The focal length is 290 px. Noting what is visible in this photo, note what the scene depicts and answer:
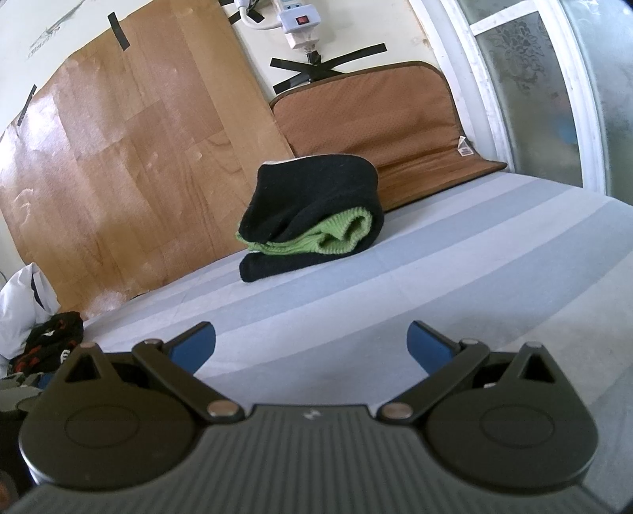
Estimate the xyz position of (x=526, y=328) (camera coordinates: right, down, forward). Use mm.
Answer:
(124, 45, 136)

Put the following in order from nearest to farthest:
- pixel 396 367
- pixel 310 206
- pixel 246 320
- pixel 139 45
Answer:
pixel 396 367
pixel 246 320
pixel 310 206
pixel 139 45

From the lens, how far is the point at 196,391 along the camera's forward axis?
0.064 m

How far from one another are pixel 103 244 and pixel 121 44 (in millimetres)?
456

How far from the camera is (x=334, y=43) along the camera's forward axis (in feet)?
1.542

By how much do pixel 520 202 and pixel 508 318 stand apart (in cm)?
18.9

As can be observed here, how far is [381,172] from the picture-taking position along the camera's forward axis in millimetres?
530

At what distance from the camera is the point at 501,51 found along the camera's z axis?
355 mm

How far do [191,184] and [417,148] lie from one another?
0.449m

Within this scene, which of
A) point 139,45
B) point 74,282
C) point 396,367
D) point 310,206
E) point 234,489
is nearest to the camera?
point 234,489

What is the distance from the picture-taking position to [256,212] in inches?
14.62

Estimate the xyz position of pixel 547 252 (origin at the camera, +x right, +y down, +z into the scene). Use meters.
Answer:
(0.184, 0.000, 0.181)

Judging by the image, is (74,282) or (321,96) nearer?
(321,96)

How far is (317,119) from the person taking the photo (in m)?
0.505

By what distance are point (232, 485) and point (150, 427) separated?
2.3 centimetres

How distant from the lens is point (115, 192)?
20.47 inches

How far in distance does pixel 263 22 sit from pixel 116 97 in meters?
0.335

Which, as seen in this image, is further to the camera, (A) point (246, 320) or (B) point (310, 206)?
(B) point (310, 206)

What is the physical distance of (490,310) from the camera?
16.4cm

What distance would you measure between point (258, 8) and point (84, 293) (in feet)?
2.538

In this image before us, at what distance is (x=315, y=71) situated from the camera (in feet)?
1.585

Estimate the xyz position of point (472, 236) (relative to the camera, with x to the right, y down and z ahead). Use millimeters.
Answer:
(151, -15, 253)

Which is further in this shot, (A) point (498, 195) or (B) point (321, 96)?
(B) point (321, 96)
